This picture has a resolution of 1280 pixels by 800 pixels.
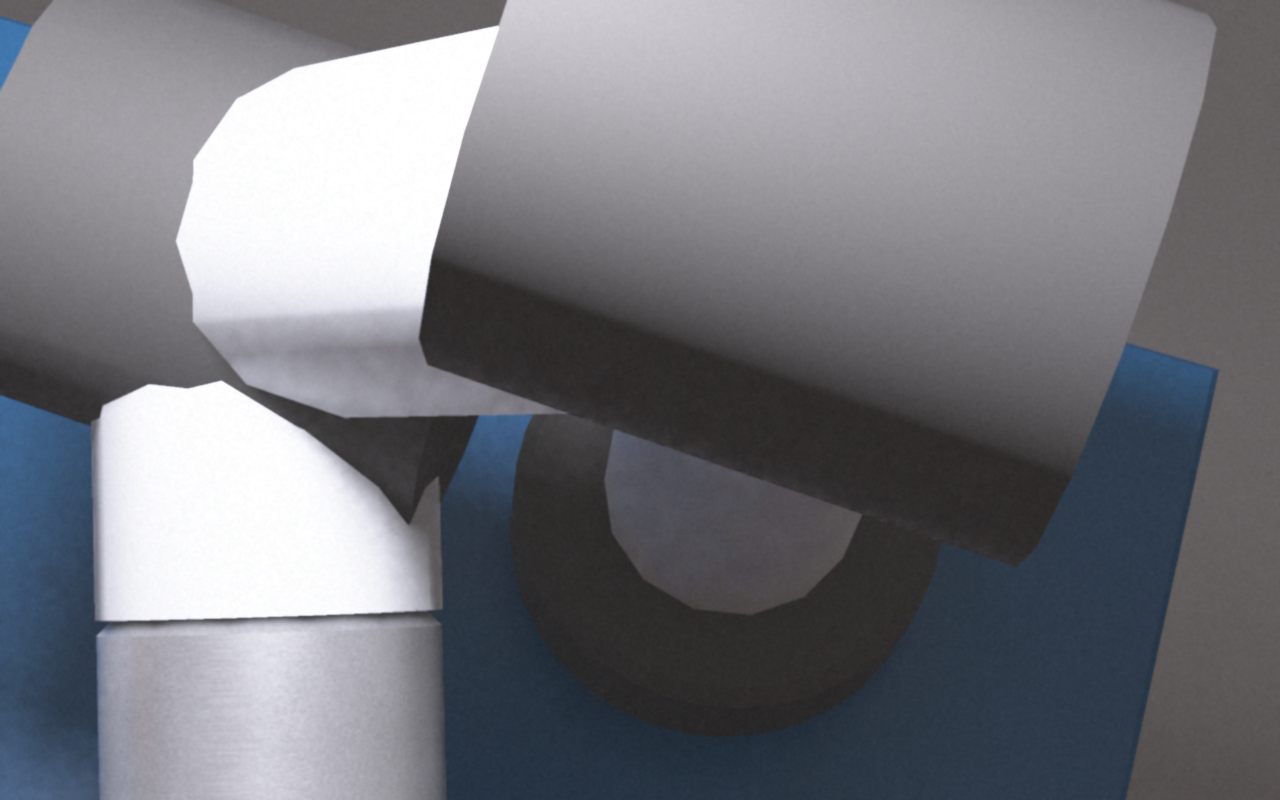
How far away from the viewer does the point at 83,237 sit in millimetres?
500

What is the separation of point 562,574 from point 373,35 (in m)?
1.11

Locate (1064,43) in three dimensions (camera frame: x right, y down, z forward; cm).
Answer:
(5.8, -4.8, 37.9)

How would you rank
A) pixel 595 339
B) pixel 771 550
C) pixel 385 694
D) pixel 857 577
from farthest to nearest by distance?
pixel 857 577 > pixel 771 550 > pixel 385 694 > pixel 595 339

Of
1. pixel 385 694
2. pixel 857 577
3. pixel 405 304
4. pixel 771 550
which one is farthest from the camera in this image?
pixel 857 577

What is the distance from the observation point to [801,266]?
1.225 ft

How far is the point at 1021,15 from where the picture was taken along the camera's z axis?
382mm

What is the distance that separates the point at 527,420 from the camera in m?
0.76

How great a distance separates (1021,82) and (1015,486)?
0.06m

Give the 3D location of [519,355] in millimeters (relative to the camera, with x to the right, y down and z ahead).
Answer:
(-17, -6, 395)

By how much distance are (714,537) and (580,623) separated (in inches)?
2.41

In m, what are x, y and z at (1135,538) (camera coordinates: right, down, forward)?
(0.135, 0.038, 0.764)

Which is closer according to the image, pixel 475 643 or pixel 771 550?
pixel 771 550

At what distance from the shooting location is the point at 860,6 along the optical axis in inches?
14.87

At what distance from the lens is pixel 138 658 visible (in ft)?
1.67

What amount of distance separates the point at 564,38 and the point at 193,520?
0.545 feet

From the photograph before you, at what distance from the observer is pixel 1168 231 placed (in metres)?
1.77

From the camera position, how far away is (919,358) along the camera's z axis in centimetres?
37.6

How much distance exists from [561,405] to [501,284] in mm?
34

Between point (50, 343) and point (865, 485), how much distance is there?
0.598 ft

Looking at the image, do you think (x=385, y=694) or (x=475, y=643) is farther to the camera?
(x=475, y=643)

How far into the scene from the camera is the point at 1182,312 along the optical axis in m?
1.75

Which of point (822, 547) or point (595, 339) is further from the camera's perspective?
point (822, 547)
